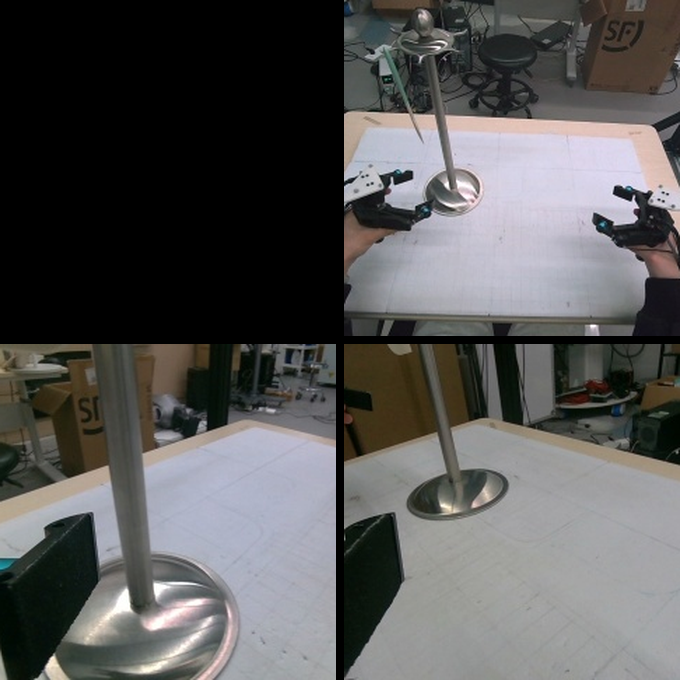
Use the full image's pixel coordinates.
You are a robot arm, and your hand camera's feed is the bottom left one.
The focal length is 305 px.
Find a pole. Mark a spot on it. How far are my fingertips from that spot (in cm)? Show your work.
Where the fingertips would meet: at (227, 532), depth ≈ 11.4 cm
Pole: at (125, 484), depth ≈ 17.4 cm
Ahead = object depth - fingertip depth = 17.4 - 11.4 = 6.0 cm
Right of the fingertips ≈ -5.3 cm
Down from the fingertips ≈ -2.3 cm
Straight-line distance = √(ahead² + right² + down²) = √(6.0² + (-5.3)² + (-2.3)²) = 8.3 cm
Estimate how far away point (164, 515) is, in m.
0.362
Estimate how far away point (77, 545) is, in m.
0.082
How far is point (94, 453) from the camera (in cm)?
170.0
